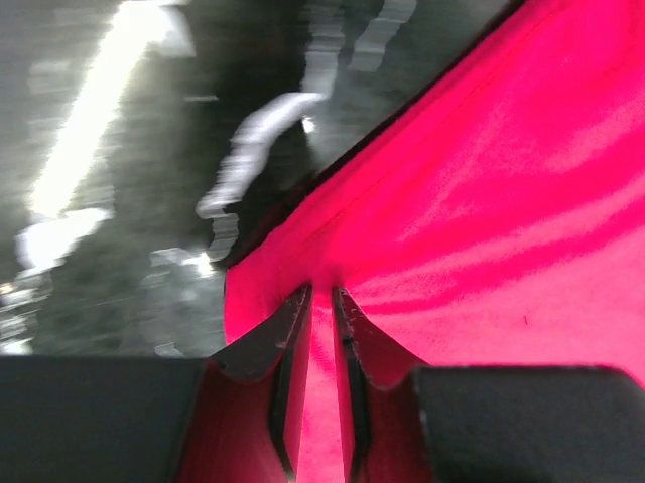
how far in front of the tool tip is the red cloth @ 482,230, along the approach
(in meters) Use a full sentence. Ignoring sideways offset, the red cloth @ 482,230 is ahead of the fingertips along the gripper's axis by 0.021 meters.
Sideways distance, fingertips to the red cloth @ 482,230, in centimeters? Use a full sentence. The side offset from the fingertips to the red cloth @ 482,230 works out to 6.3 centimeters right.
